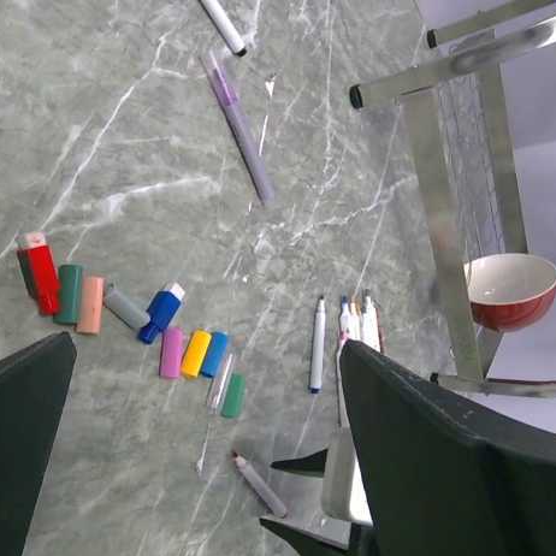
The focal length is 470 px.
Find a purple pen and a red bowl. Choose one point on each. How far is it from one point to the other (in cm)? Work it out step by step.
Purple pen: at (214, 69), depth ≈ 32.7 cm
Red bowl: at (510, 285), depth ≈ 59.2 cm
Difference in the image plane ≈ 39.8 cm
Depth difference = 59.2 − 32.7 = 26.5 cm
Straight-line distance = √(difference in the image plane² + depth difference²) = √(39.8² + 26.5²) = 47.8 cm
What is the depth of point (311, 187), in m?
0.422
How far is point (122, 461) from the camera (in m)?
0.275
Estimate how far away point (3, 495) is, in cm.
10.3
